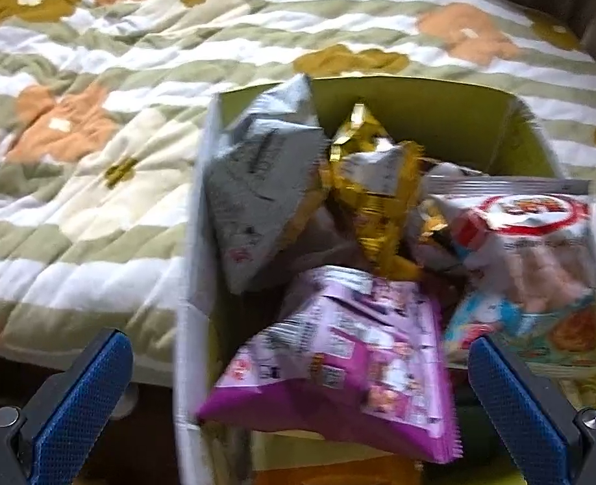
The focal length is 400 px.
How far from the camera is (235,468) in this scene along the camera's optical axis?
23.3 cm

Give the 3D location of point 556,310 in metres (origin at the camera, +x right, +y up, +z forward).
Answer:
(0.153, -0.042, 0.198)

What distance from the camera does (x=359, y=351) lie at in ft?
0.606

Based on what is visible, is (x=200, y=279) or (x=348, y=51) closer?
(x=200, y=279)

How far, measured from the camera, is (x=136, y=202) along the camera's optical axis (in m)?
0.608

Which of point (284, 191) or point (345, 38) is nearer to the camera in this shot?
point (284, 191)

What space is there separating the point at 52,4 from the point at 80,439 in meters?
1.172

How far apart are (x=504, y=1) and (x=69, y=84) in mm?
1380

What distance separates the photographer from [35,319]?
1.600ft

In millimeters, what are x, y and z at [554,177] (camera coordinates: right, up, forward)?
(197, 48, 257)

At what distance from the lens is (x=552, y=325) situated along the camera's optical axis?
7.83 inches

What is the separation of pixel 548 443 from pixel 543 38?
54.83 inches

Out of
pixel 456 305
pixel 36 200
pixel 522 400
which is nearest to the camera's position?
pixel 522 400

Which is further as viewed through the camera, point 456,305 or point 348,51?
point 348,51

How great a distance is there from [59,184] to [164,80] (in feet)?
1.090

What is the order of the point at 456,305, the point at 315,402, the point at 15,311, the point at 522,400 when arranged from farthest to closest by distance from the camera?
the point at 15,311 > the point at 456,305 > the point at 315,402 > the point at 522,400

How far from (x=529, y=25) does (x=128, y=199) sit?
4.282ft

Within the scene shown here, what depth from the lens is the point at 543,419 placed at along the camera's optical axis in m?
0.077

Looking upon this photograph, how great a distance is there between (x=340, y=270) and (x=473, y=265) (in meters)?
0.089

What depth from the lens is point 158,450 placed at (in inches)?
34.02

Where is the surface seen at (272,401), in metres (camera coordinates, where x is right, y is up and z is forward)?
(-0.013, -0.078, 0.185)

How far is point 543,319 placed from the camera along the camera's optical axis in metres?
0.199

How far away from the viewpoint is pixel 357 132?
28.4cm
